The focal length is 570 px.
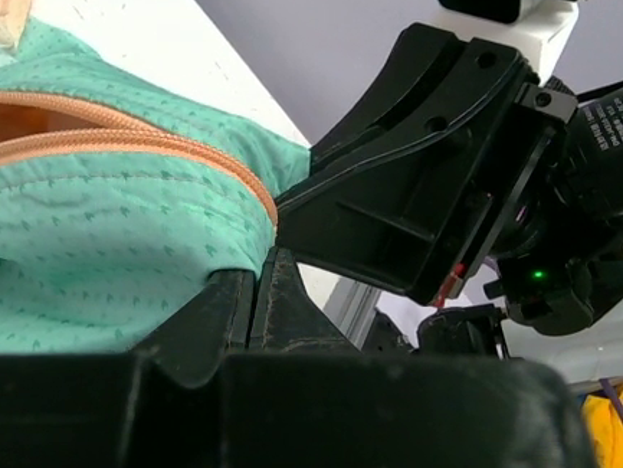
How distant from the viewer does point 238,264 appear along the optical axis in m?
0.12

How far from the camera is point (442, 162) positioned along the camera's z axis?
214mm

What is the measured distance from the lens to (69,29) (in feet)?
1.58

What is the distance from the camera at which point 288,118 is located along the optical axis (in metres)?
0.70

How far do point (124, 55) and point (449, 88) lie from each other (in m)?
0.41

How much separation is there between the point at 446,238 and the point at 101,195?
0.445ft

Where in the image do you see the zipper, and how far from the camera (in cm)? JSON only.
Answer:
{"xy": [94, 141], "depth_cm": 12.7}

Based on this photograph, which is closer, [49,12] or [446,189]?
[446,189]

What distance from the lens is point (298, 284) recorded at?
4.49 inches

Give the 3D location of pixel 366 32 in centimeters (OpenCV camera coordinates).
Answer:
(6.6, -24.3, 67.0)

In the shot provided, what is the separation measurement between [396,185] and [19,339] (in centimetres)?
13.2

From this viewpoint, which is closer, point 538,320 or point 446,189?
point 446,189

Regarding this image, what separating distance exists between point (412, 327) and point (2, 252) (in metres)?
0.58

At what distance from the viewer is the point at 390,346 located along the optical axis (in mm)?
614

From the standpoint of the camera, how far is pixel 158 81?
54.3 cm

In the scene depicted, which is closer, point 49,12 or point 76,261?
point 76,261

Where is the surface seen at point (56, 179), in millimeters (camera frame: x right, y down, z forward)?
(-58, -13, 126)

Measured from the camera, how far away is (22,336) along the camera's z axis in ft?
0.44
